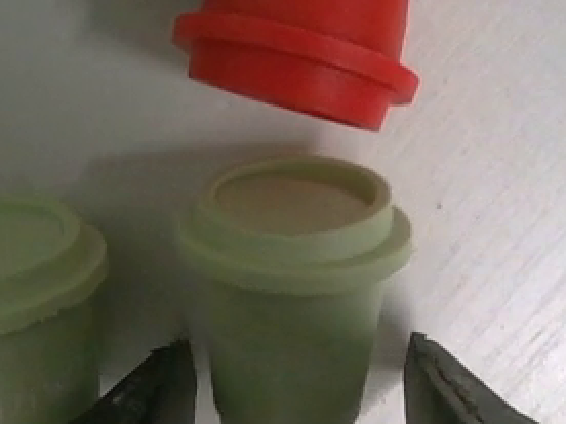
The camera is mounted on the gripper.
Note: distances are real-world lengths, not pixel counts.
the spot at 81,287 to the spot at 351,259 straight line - 4.0 cm
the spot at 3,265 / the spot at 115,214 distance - 2.9 cm
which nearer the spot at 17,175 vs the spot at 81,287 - The spot at 81,287
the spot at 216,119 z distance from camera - 13.6 cm
